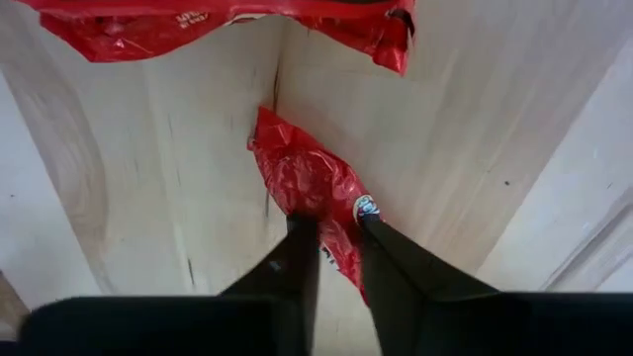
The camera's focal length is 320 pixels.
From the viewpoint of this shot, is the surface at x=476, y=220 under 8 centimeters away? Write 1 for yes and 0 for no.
0

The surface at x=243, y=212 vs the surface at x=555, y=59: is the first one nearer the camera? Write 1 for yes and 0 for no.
0

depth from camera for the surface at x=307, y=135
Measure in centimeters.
10.0 centimeters

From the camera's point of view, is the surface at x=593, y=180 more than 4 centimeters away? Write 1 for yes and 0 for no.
1

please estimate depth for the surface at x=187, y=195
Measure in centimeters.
12.3 centimeters

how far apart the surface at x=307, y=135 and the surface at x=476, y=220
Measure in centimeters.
7.4 centimeters

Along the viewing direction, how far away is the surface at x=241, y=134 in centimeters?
10.7 centimeters

